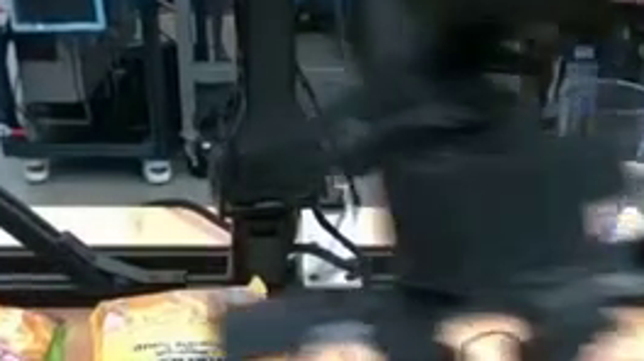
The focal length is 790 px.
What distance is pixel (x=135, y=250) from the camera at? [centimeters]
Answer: 70 cm.
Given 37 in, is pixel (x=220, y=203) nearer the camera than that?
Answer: Yes.
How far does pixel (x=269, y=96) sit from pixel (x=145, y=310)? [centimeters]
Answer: 19 cm.
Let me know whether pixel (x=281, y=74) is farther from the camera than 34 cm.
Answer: Yes.
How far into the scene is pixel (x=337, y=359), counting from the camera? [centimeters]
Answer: 60 cm.
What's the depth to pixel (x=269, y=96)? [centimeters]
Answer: 57 cm.
